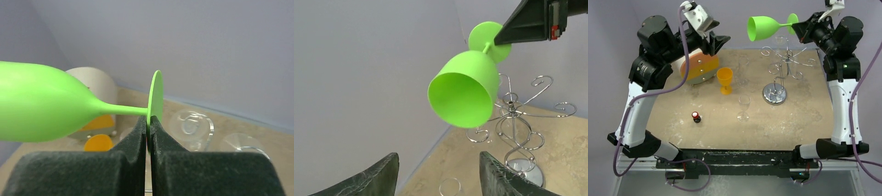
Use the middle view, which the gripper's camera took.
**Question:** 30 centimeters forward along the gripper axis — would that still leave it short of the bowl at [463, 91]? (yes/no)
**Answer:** no

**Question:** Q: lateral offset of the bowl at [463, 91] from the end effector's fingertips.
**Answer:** 2.7 centimeters right

